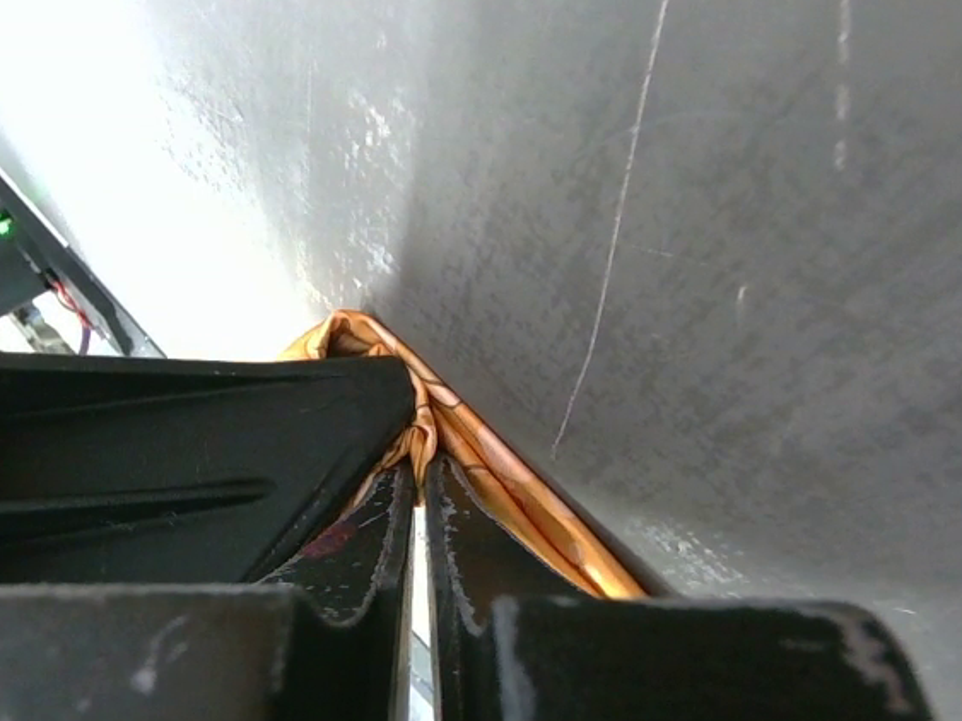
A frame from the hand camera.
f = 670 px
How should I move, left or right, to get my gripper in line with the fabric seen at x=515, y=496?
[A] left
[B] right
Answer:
[B] right
